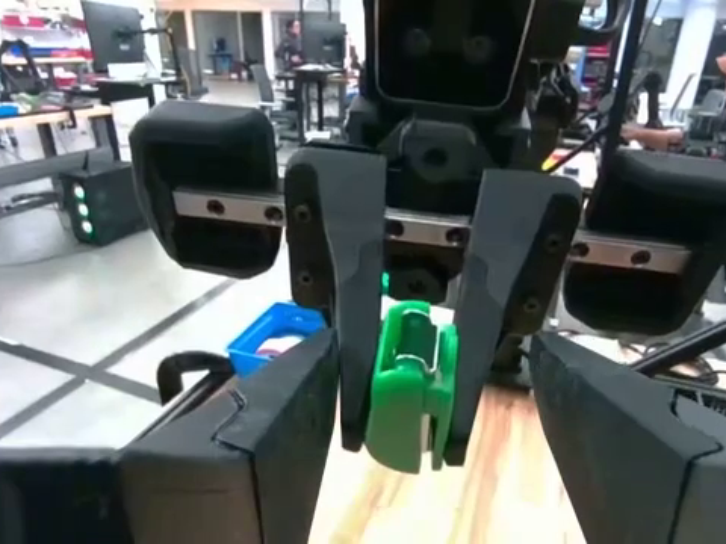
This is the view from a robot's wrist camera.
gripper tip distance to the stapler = 1.7 centimetres
